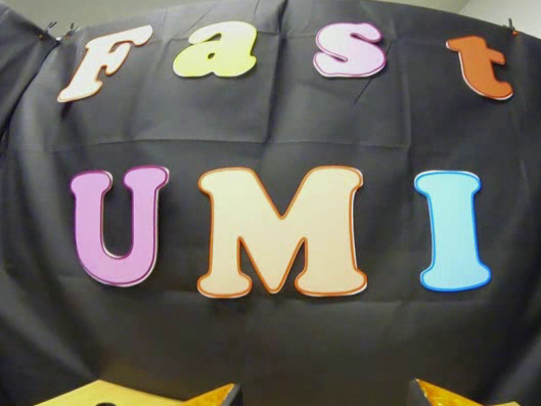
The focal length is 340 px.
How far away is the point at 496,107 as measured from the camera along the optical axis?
2.381 ft

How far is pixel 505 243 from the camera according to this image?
610 mm

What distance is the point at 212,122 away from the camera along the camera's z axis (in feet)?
2.576

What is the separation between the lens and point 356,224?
2.216ft

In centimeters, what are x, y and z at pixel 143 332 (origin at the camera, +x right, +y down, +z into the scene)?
(-32.5, 34.3, 70.4)

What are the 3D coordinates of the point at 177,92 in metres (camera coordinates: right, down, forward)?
(-0.253, -0.332, 0.800)

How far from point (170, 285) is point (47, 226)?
0.382 metres

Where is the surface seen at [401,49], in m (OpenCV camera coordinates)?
(0.353, -0.526, 0.812)

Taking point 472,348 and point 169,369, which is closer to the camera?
point 472,348

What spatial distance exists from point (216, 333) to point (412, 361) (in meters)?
0.446

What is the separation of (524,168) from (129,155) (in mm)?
1001

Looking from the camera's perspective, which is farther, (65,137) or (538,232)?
(65,137)

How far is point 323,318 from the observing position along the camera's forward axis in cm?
63.2

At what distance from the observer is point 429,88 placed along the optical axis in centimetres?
75.9

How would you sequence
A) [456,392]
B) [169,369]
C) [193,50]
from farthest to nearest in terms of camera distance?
1. [193,50]
2. [169,369]
3. [456,392]

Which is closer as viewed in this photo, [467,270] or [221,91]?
[467,270]

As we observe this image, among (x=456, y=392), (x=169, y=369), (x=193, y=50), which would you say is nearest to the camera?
(x=456, y=392)

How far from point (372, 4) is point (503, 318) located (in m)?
1.171

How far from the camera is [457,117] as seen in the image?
2.385 feet

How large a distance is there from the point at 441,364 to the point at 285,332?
0.362 metres

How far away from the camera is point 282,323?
2.135 feet

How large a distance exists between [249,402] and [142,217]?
54.9cm

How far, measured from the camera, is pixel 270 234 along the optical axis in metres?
0.683
